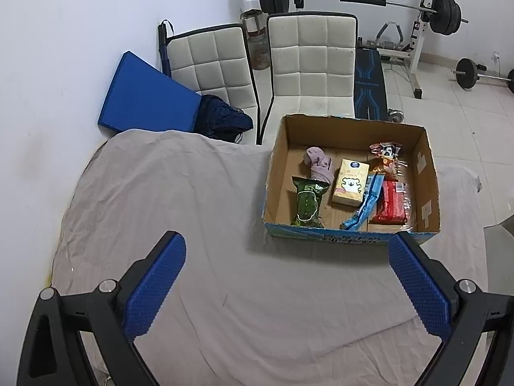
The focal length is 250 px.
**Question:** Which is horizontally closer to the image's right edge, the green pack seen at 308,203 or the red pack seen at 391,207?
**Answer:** the red pack

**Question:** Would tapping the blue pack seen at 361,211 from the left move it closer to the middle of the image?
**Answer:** no

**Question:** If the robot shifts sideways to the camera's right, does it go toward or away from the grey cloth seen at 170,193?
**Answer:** away from

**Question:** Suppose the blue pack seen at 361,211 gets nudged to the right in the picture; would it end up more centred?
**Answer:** no

